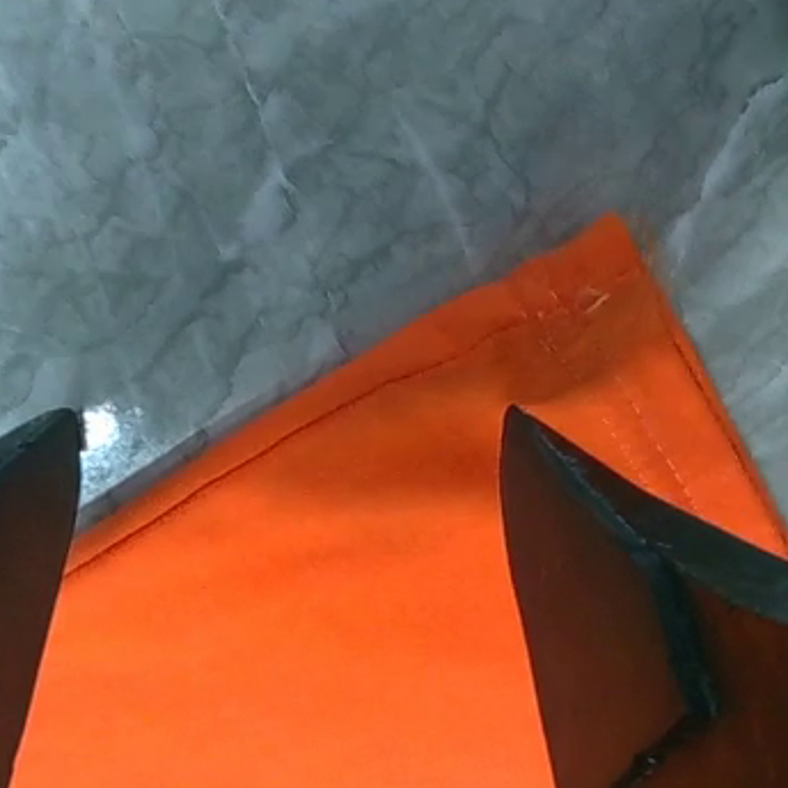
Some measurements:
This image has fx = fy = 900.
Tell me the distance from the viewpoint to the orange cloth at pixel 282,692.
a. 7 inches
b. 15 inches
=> a
